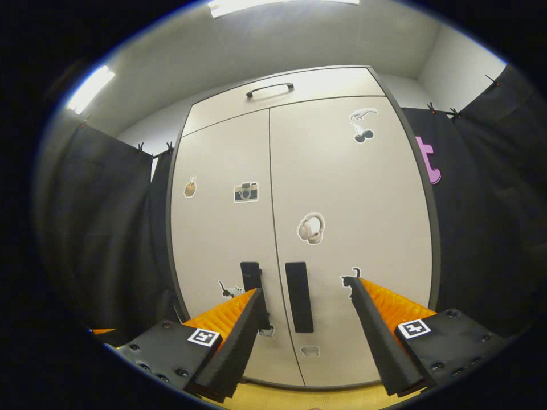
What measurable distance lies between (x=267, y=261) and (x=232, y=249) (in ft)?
0.234

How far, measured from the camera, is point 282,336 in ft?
0.871

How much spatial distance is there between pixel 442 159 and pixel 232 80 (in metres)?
2.274

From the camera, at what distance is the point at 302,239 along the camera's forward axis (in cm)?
27.7

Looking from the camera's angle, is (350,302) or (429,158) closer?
(350,302)

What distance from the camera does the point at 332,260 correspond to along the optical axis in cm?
25.6

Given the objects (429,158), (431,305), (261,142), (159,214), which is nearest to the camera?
(431,305)

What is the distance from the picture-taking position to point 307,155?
0.298m

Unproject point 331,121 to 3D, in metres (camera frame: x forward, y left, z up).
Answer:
(0.295, -0.102, 0.179)

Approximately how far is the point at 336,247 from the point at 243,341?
212mm

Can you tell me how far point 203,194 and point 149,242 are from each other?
69.8cm

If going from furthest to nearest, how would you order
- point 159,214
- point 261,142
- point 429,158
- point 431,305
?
1. point 159,214
2. point 429,158
3. point 261,142
4. point 431,305

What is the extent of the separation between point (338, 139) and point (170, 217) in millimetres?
404

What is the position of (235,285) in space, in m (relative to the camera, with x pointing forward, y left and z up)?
(0.307, 0.077, -0.167)

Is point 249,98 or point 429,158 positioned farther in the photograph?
point 429,158

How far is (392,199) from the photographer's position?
23.7cm

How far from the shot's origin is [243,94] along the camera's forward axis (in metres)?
0.393

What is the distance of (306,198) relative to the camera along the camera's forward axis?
0.936 feet

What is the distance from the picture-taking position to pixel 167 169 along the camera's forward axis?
856mm

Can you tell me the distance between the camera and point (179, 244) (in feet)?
1.208

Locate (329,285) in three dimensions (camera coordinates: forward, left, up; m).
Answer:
(0.252, -0.083, -0.143)

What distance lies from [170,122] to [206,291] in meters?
1.905

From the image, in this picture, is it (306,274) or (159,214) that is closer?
(306,274)
